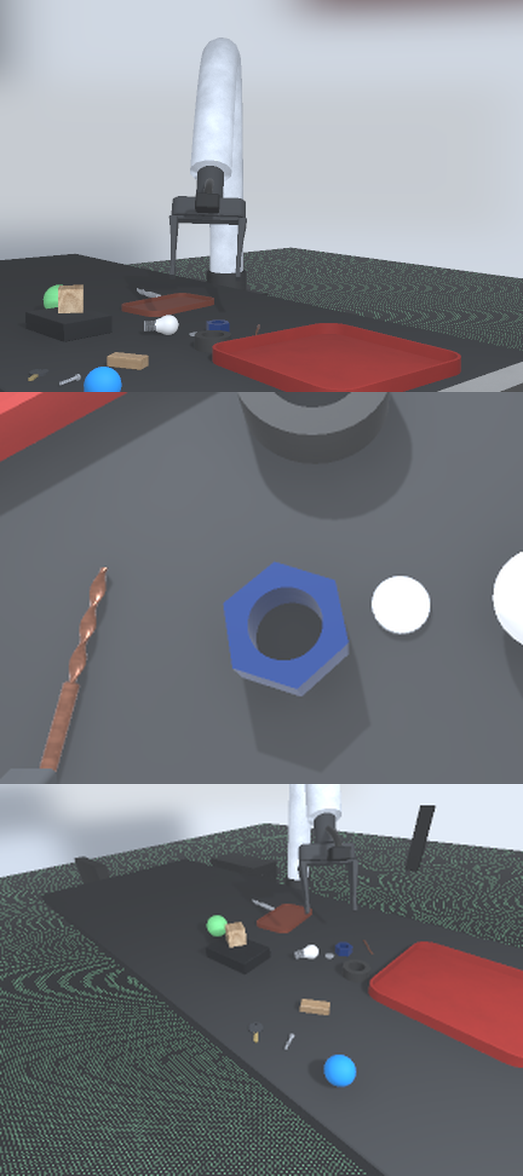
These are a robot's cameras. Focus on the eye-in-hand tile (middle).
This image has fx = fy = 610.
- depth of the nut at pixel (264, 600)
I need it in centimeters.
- 18.0 centimeters
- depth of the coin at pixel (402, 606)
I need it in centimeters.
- 18.4 centimeters
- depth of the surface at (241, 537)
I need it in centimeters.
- 20.0 centimeters
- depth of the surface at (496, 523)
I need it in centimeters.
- 18.9 centimeters
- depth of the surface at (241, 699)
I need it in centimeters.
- 18.5 centimeters
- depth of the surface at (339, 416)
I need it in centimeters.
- 18.7 centimeters
